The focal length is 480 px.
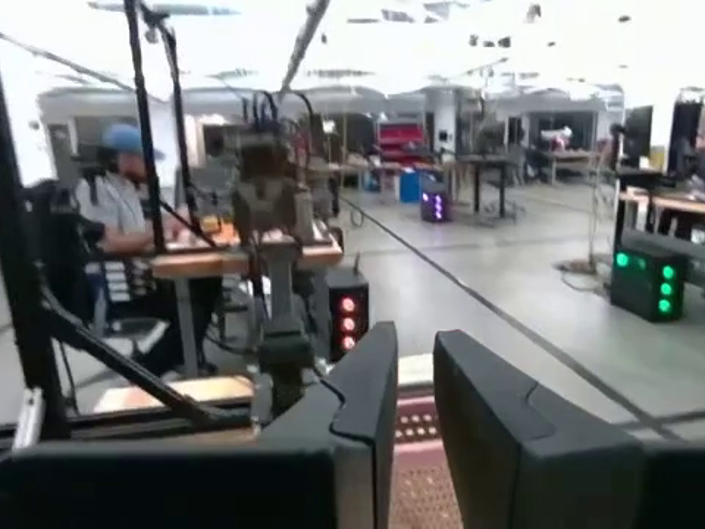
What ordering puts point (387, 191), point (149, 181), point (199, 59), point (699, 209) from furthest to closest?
point (387, 191) > point (199, 59) > point (699, 209) > point (149, 181)

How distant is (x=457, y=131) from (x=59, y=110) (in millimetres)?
4249

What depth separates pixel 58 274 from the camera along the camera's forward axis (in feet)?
6.176

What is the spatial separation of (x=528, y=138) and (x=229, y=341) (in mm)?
4646

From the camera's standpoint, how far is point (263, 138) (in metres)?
0.602

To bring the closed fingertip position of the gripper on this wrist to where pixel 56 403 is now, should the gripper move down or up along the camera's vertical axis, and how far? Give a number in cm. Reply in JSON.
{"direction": "down", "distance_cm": 19.2}

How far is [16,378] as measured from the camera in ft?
9.096

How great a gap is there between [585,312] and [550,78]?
10.640 ft

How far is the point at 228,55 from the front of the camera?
15.664ft

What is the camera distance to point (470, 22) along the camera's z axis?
5.249m

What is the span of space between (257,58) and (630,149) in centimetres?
359.2

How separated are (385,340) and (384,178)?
6.453 m

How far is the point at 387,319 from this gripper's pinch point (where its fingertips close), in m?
3.436

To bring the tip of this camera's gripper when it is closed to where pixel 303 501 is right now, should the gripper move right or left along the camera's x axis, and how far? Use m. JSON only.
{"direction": "left", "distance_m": 0.019}

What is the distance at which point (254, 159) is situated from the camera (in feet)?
1.955

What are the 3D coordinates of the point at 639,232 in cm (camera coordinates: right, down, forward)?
(220.6, -24.3, 354.1)

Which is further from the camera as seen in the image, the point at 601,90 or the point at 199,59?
the point at 601,90

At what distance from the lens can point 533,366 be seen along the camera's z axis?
2.734 meters

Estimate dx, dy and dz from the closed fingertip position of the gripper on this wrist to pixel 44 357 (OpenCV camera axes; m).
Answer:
(-0.467, 0.119, 0.608)

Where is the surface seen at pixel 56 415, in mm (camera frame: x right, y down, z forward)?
(-446, 227, 737)

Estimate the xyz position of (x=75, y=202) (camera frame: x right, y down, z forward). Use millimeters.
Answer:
(-1139, -258, 2003)

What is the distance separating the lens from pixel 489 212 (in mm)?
6624

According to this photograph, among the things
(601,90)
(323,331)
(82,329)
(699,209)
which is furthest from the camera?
(601,90)

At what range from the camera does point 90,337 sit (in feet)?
2.403

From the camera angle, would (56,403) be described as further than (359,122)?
No

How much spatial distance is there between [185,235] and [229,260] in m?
0.474

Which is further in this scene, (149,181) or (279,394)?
(149,181)
